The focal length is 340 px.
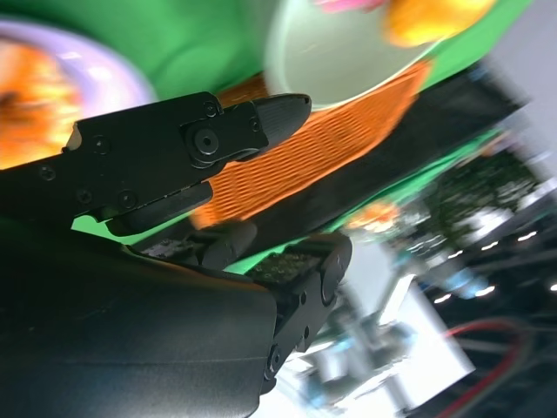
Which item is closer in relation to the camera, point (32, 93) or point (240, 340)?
point (240, 340)

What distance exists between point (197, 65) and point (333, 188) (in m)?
0.732

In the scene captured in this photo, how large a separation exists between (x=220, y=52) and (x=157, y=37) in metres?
0.061

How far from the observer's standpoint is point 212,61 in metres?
0.296

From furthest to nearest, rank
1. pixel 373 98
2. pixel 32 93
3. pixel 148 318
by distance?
pixel 373 98 → pixel 32 93 → pixel 148 318

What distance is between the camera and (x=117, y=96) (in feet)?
0.826

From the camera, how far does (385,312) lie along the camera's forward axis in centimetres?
168.4

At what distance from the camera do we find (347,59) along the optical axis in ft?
0.997

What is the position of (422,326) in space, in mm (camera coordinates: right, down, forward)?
(865, 729, 2076)

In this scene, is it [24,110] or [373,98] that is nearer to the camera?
[24,110]

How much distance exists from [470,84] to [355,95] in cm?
99.2

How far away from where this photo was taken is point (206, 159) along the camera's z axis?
8.8 centimetres

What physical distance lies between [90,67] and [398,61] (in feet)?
0.821

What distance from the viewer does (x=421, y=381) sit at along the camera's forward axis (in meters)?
2.044

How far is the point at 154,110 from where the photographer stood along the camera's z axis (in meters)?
0.079

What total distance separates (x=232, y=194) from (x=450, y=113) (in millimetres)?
895

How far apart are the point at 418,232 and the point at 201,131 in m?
1.251

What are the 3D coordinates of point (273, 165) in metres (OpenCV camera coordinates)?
(-0.012, -0.058, 0.458)

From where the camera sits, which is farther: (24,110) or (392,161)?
(392,161)

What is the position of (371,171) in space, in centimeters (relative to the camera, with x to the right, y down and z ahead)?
(26.2, -10.9, 100.1)

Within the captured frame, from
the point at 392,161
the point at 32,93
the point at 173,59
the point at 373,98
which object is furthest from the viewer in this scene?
the point at 392,161

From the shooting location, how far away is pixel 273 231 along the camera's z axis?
3.091 ft

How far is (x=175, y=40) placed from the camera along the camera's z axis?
25.6cm
